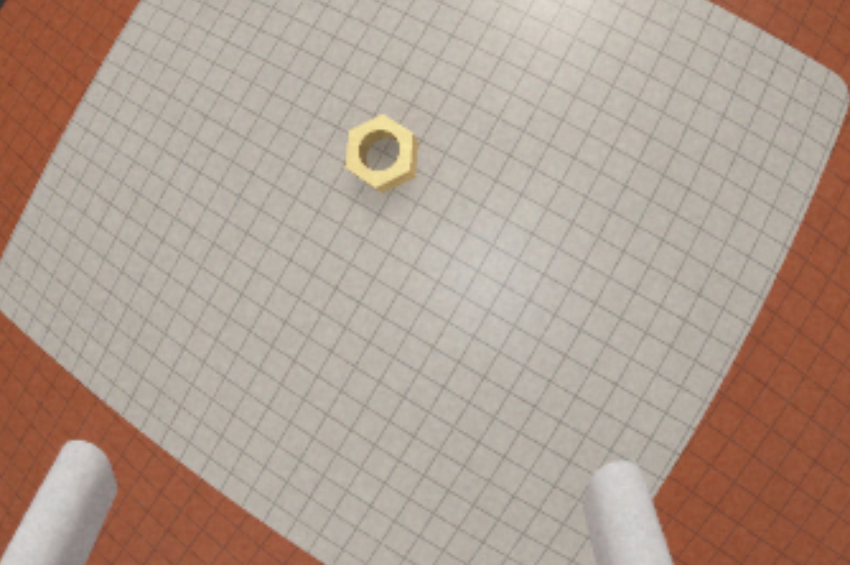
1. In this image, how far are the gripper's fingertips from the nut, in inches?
9.8
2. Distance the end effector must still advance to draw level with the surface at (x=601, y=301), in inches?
7.8
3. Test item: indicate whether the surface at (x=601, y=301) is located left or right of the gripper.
right
